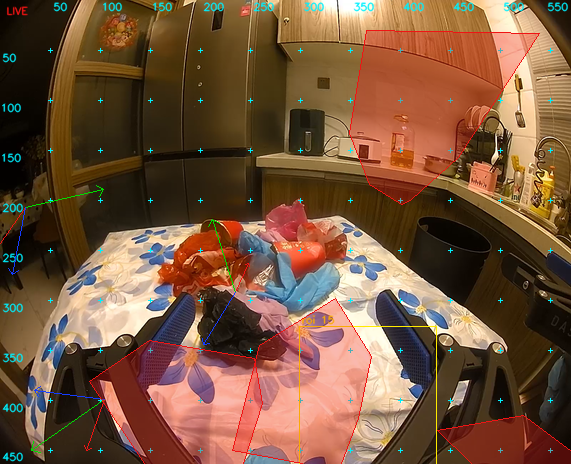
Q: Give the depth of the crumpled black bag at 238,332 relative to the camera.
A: 20.5 cm
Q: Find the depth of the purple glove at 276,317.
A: 25.0 cm
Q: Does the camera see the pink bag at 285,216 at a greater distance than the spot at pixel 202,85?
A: No
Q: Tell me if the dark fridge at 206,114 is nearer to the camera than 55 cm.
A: No
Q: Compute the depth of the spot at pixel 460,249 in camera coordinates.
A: 34.9 cm
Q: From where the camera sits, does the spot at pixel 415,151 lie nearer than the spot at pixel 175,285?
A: No
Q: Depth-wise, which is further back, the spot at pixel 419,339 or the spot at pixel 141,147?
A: The spot at pixel 141,147
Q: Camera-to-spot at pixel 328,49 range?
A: 97.9 cm
